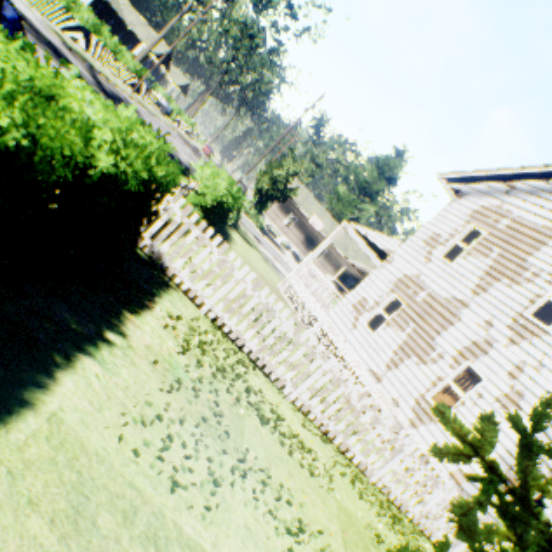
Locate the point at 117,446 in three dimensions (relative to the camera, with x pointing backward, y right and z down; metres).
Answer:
(-4.74, -1.41, 1.52)

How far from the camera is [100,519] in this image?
3791mm

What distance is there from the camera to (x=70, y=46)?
34.8 meters

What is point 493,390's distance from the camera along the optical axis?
1447 centimetres

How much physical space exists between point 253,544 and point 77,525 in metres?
2.29

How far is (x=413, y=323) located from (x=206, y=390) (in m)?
12.1

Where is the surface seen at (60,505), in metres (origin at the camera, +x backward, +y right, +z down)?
(-3.59, -1.47, 1.57)

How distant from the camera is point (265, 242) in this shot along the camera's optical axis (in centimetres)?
4601

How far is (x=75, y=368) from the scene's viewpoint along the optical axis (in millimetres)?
5246

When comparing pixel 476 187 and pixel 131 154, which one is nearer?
pixel 131 154

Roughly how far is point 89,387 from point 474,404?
39.2 feet

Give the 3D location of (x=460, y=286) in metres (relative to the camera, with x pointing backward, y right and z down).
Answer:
(-18.16, 5.90, 0.44)

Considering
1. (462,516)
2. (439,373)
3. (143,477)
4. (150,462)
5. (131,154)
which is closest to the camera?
(462,516)

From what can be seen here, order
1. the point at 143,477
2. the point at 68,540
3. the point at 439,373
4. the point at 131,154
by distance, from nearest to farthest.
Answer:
1. the point at 68,540
2. the point at 143,477
3. the point at 131,154
4. the point at 439,373

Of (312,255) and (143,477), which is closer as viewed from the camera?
(143,477)

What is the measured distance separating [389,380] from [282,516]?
1146 centimetres

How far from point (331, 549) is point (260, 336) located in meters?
4.91

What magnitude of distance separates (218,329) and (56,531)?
761 centimetres

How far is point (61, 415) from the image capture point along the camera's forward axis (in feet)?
14.6

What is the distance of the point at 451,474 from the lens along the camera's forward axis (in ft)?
44.3

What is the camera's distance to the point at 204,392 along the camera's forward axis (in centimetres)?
757

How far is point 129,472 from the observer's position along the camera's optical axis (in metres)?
4.56

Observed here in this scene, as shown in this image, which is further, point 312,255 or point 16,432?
point 312,255
